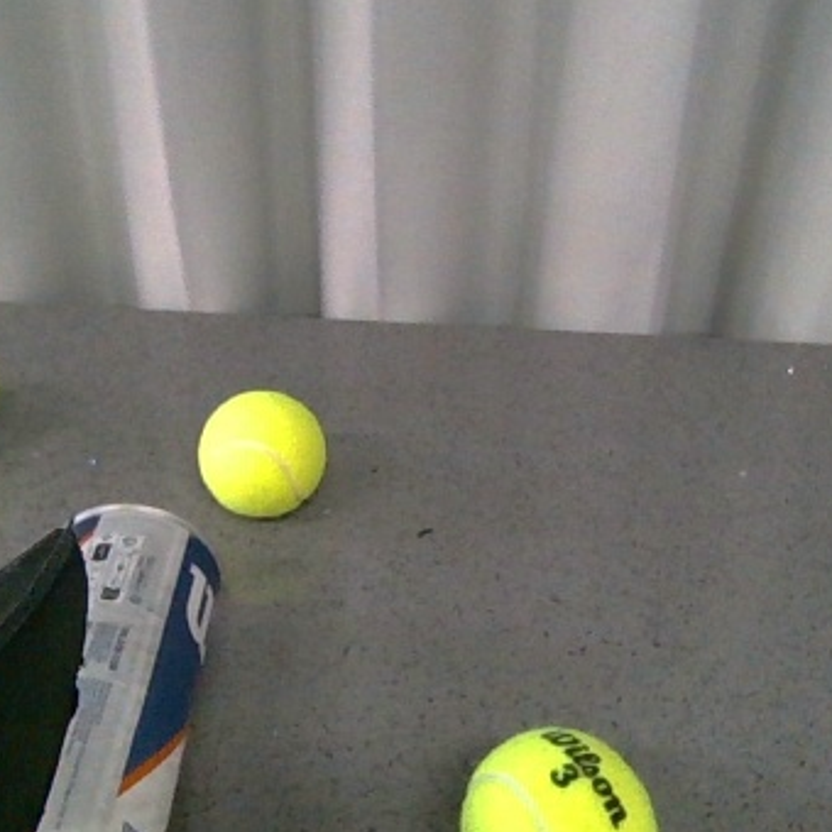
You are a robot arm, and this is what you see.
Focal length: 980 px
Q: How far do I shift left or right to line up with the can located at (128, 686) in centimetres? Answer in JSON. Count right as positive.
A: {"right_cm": -10.6}
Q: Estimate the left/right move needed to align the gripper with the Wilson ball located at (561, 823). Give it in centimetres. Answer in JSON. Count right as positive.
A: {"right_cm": 4.4}
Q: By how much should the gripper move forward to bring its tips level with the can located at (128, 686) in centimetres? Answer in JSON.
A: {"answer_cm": 16.5}
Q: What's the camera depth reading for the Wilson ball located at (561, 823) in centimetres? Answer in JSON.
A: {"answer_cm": 30.7}
